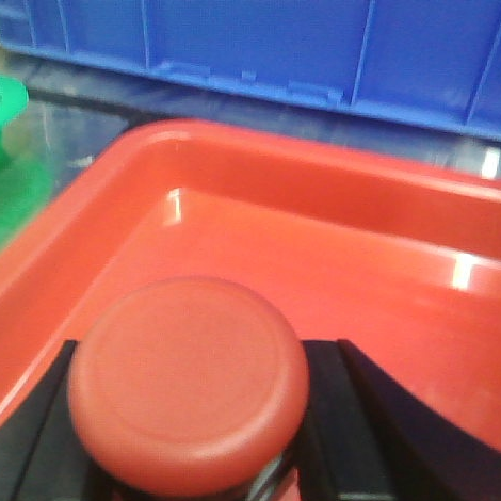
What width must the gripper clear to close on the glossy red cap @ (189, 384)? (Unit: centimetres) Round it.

4 centimetres

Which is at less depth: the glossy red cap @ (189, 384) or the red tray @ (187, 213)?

the glossy red cap

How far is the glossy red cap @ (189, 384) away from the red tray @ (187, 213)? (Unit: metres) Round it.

0.18 metres

